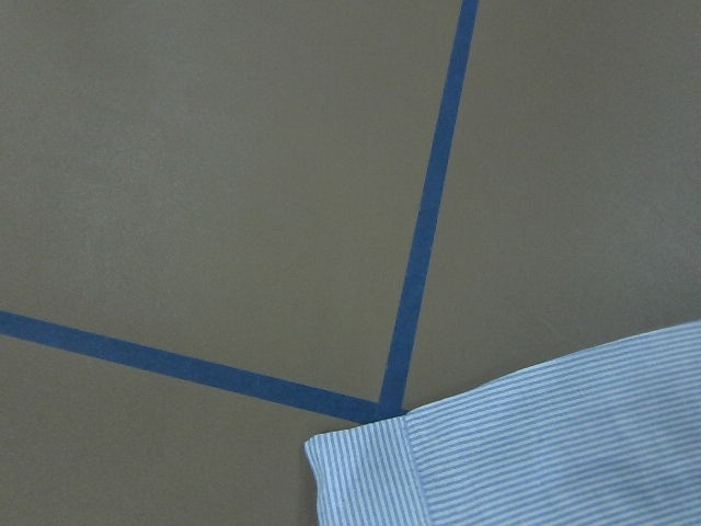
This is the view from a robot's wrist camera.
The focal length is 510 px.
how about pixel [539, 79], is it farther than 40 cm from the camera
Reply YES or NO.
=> NO
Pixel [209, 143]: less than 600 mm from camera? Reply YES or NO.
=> YES
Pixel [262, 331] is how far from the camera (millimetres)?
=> ~226 mm
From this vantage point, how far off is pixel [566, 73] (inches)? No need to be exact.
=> ~11 in
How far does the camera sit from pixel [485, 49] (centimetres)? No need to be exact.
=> ~30 cm
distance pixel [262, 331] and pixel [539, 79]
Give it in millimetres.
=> ~209 mm
